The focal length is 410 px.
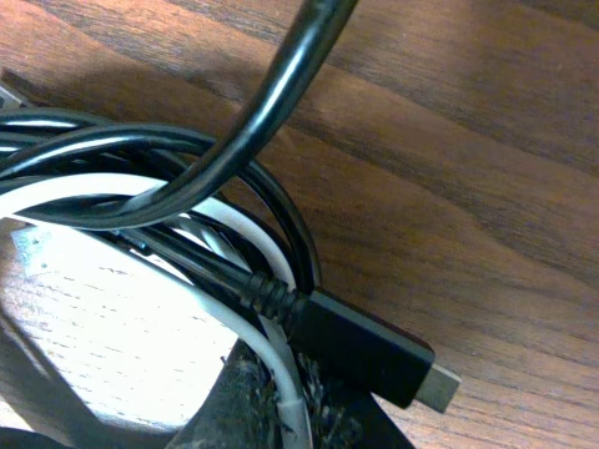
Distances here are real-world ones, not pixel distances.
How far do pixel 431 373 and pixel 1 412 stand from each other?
0.380ft

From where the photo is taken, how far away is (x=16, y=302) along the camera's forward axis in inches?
3.96

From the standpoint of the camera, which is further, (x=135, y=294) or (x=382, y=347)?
(x=135, y=294)

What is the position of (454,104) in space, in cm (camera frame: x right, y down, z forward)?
(3.2, -2.5, 8.6)

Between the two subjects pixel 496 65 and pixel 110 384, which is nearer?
pixel 496 65

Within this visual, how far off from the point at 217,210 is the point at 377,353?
0.130 ft

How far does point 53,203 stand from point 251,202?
0.04m

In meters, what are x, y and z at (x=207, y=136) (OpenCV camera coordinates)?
(-0.018, -0.017, 0.076)

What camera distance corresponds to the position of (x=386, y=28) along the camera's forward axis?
8.3 cm

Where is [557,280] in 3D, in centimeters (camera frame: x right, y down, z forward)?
(5.8, 1.2, 9.3)

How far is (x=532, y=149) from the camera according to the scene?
0.09 meters

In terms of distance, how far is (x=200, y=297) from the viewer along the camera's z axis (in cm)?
8.0

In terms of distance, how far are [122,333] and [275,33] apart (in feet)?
0.26

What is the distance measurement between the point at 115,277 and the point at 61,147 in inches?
1.40

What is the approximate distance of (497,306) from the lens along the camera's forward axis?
0.313 feet

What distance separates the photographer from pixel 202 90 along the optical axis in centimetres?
8.7

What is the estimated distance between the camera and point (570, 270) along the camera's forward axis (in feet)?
0.30

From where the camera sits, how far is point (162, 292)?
9.6cm

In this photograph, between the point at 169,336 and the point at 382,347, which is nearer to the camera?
the point at 382,347

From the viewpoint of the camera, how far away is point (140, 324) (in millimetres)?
100

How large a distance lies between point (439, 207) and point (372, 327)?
1.31 inches
